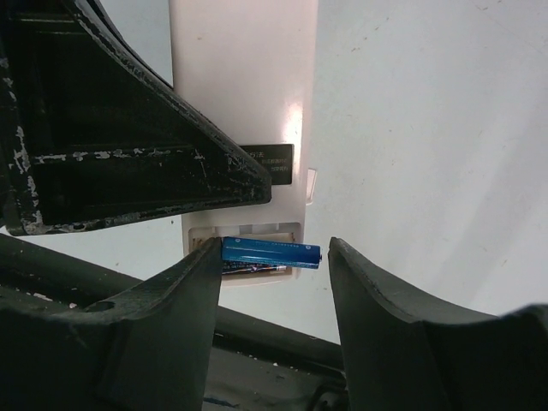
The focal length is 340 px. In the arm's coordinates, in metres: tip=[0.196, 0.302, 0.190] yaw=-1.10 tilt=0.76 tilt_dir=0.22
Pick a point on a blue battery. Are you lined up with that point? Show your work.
Blue battery: at (271, 252)
Spot straight below the gripper: (275, 245)
Error right in the image ≈ -0.003 m
Error up in the image ≈ -0.002 m
Image right, in the arm's axes = (cos(yaw), sin(yaw)) = (cos(-1.10), sin(-1.10)) = (0.454, -0.891)
Image up, in the arm's axes = (-sin(yaw), cos(yaw)) = (0.891, 0.454)
Move = error right * image right + error up * image up = -0.003 * (0.454, -0.891) + (-0.002) * (0.891, 0.454) = (-0.003, 0.002) m
Goal = tip + move = (0.196, 0.302) + (-0.003, 0.002) = (0.193, 0.304) m
Distance to move = sqrt((-0.003)^2 + 0.002^2) = 0.004 m
Lined up (within 0.02 m)? 0.004 < 0.02, so yes
